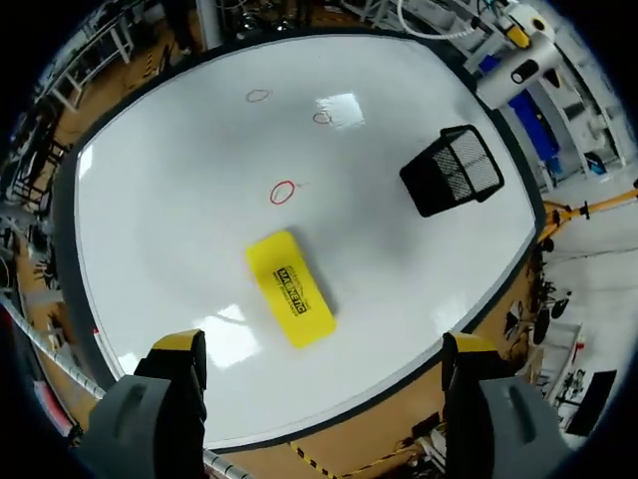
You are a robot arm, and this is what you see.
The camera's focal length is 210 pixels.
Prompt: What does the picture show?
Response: A robot gripper's view of a white table holding a yellow magnetic eraser, a black mesh holder and some small red hand-drawn circles, with a cluttered workspace around it.

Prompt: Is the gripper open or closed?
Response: The gripper is open, with its two fingers wide apart.

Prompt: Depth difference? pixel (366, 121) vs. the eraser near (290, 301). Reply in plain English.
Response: Roughly 6.7 cm farther from the camera.

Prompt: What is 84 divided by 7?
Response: 84 divided by 7 is 12.

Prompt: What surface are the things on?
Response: They are on a smooth, glossy white surface with a dark edge.

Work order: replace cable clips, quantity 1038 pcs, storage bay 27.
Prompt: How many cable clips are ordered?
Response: The work order lists 1038 pcs of cable clips.

